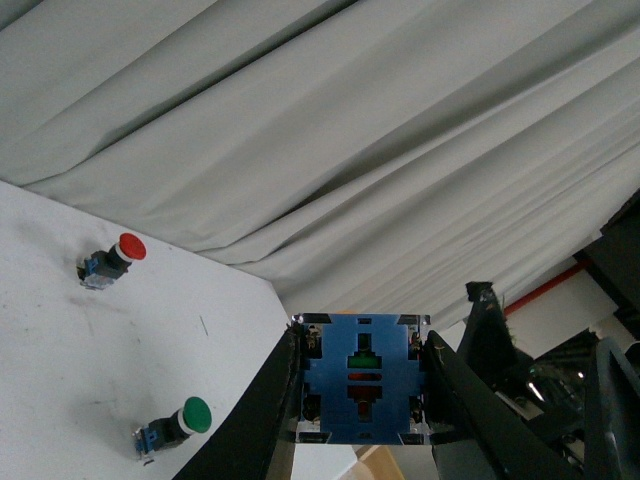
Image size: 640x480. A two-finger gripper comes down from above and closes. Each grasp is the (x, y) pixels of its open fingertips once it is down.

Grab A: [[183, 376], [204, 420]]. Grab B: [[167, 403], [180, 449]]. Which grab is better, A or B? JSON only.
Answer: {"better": "B", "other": "misses"}

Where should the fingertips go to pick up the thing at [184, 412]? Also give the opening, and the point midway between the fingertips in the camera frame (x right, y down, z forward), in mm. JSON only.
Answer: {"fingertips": [[164, 402], [188, 451]], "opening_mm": 57, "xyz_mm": [-154, 193, 422]}

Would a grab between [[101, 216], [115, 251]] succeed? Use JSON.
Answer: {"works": false, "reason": "finger_hits_object"}

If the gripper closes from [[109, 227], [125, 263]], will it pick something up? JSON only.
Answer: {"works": false, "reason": "finger_hits_object"}

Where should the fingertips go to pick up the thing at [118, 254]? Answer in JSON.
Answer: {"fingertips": [[108, 239], [123, 276]]}

